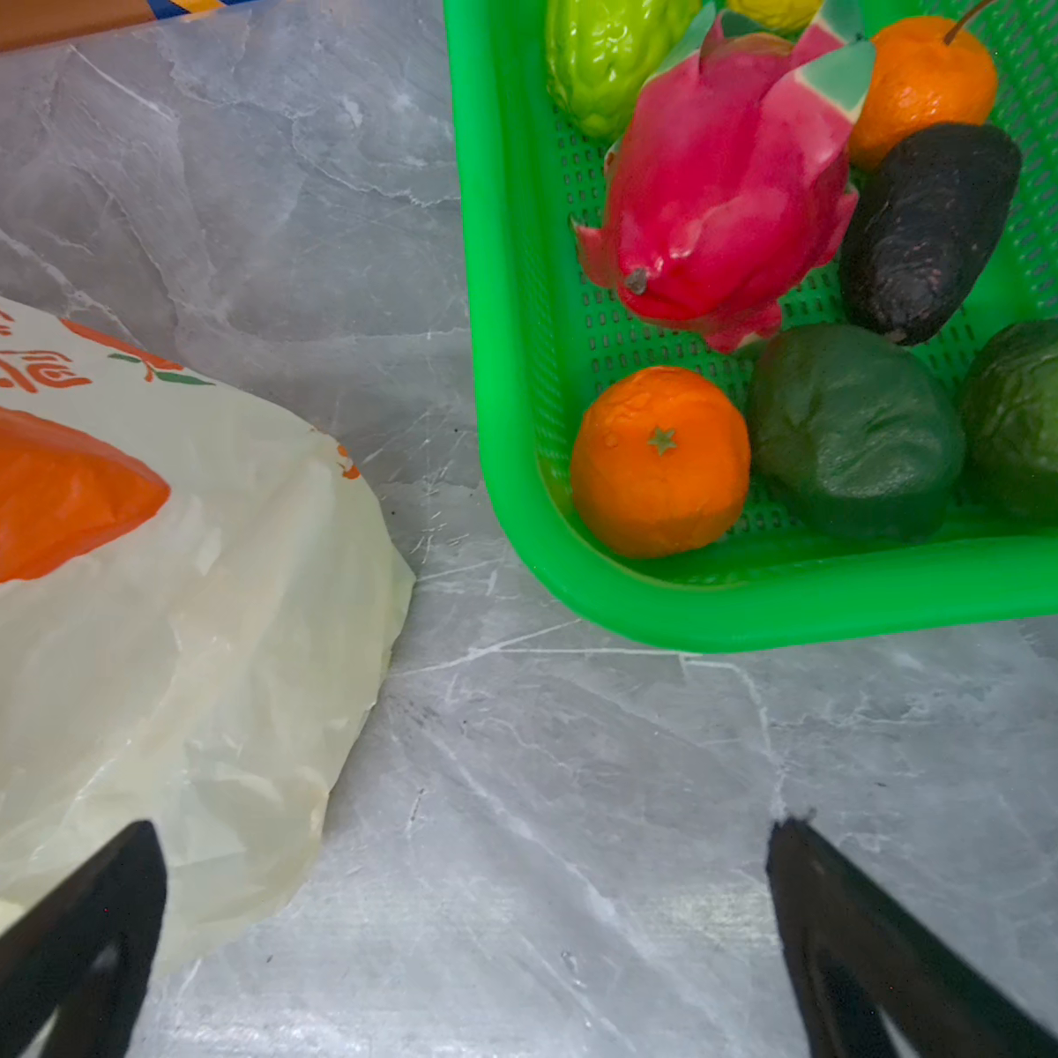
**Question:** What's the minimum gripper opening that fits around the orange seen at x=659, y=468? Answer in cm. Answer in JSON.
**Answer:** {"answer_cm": 6.4}

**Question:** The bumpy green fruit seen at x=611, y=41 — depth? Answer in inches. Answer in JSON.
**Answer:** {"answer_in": 10.2}

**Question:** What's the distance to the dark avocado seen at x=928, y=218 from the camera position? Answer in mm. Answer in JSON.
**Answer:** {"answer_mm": 231}

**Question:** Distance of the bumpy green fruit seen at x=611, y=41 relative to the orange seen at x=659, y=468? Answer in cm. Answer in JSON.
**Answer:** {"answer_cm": 18.3}

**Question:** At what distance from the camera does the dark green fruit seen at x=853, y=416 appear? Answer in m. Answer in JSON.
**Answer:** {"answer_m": 0.205}

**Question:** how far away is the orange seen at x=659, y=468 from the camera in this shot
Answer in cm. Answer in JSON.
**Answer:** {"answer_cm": 21.7}

